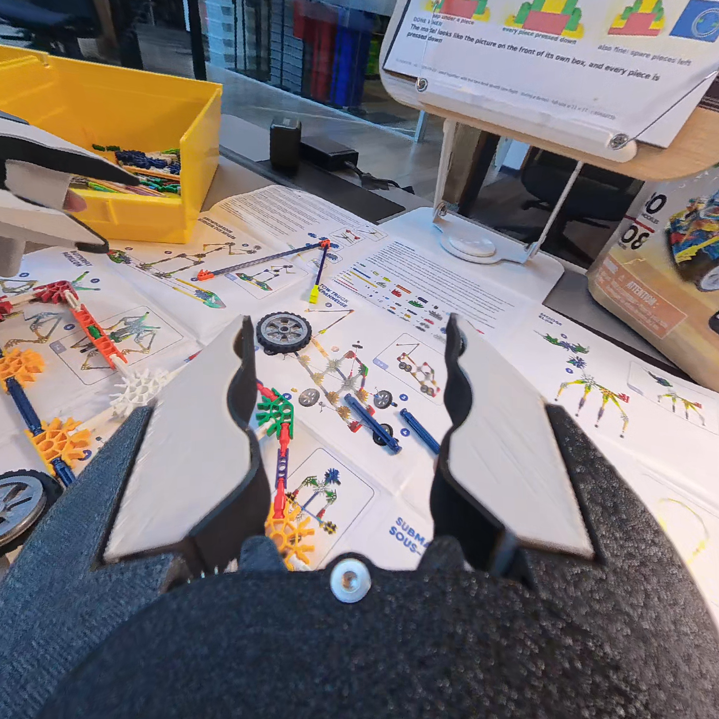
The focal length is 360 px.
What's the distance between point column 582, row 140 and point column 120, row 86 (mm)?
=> Around 569 millimetres.
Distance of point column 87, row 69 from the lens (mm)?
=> 448 millimetres or so.
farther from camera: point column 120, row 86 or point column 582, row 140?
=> That would be point column 120, row 86.
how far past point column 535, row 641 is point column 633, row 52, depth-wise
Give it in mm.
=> 237 millimetres farther.
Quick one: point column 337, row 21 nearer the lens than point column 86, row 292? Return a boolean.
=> false
